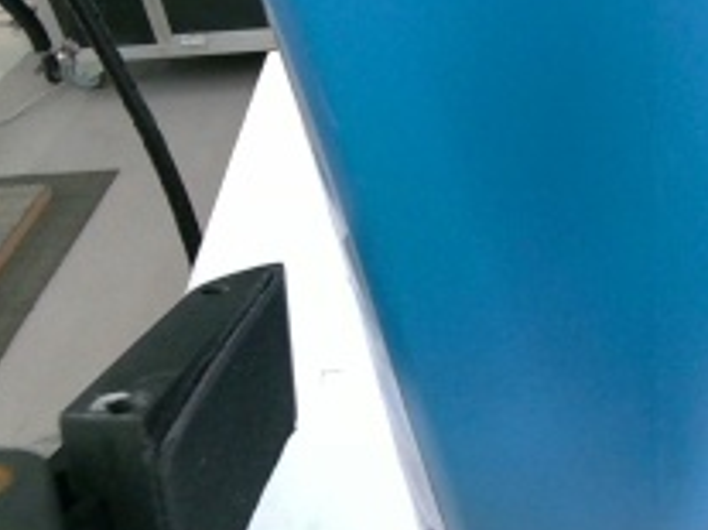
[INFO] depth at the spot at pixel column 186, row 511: 0.07 m
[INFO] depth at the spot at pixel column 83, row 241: 1.56 m
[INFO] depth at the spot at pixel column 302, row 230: 0.32 m
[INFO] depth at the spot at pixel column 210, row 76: 2.07 m
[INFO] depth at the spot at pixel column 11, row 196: 1.69 m
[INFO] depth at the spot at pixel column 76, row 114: 2.02 m
